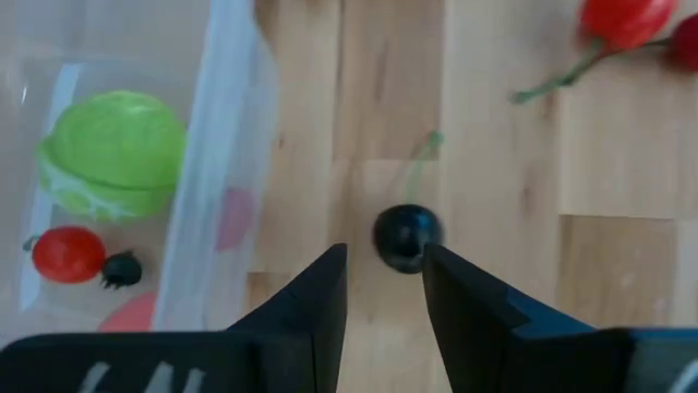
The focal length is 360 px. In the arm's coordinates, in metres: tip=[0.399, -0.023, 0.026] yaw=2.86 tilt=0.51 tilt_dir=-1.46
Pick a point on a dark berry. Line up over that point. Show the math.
Dark berry: pixel (405, 237)
Going straight down, the gripper lands at: (393, 255)
Offset right in the picture ≈ 0.004 m
Offset up in the picture ≈ 0.006 m
Picture right, in the arm's axes = (cos(yaw), sin(yaw)) = (cos(2.86), sin(2.86)) = (-0.961, 0.278)
Picture up, in the arm's axes = (-sin(yaw), cos(yaw)) = (-0.278, -0.961)
Move = offset right × picture right + offset up × picture up = 0.004 × (-0.961, 0.278) + 0.006 × (-0.278, -0.961) = (-0.006, -0.005) m
Target = tip + move = (0.399, -0.023) + (-0.006, -0.005) = (0.393, -0.028) m
Distance to move = √((-0.006)² + (-0.005)²) = 0.008 m
Lined up before the move (within 0.02 m)? 0.008 < 0.02, so yes
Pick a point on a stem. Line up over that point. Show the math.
Stem: pixel (574, 73)
Going straight down, the gripper lands at: (393, 255)
Offset right in the picture ≈ 0.067 m
Offset up in the picture ≈ 0.067 m
Picture right, in the arm's axes = (cos(yaw), sin(yaw)) = (cos(2.86), sin(2.86)) = (-0.961, 0.278)
Picture up, in the arm's axes = (-sin(yaw), cos(yaw)) = (-0.278, -0.961)
Move = offset right × picture right + offset up × picture up = 0.067 × (-0.961, 0.278) + 0.067 × (-0.278, -0.961) = (-0.083, -0.046) m
Target = tip + move = (0.399, -0.023) + (-0.083, -0.046) = (0.316, -0.069) m
Distance to move = √((-0.083)² + (-0.046)²) = 0.095 m
Lined up before the move (within 0.02 m)? 0.095 ≥ 0.02, so no
